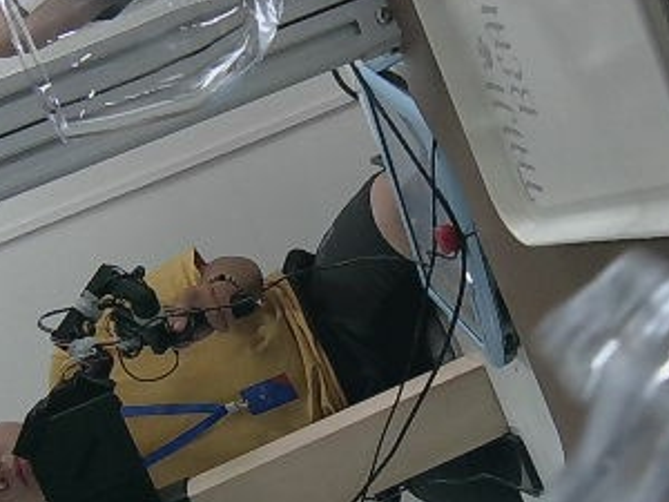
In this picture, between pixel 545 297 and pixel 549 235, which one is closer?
pixel 549 235

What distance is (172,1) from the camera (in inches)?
15.77

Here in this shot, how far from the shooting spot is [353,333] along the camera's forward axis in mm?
1612

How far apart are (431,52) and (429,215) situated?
0.521 metres

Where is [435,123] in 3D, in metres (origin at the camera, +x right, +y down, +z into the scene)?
(0.061, -0.076, 0.631)

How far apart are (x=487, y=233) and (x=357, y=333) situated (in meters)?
0.990

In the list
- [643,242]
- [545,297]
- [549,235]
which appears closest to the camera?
[643,242]

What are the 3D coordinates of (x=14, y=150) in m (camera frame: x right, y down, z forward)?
(-0.181, -0.056, 0.595)

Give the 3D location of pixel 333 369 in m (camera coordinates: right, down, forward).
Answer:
(-0.002, 0.197, 1.713)

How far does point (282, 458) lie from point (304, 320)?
1.657 feet

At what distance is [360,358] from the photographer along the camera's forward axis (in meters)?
1.653

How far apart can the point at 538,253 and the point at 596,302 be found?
0.203ft

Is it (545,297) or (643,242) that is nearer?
(643,242)

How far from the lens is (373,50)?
626 millimetres

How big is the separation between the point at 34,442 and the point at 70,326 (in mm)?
154

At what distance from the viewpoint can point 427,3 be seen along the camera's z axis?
53.6cm

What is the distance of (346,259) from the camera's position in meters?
1.522

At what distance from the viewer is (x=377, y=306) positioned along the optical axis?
60.66 inches

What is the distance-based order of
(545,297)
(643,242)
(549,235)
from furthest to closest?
1. (545,297)
2. (549,235)
3. (643,242)

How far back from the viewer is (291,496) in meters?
1.238

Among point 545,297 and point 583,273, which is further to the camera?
point 545,297

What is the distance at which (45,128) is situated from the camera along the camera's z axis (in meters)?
0.595

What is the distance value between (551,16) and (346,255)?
3.650ft
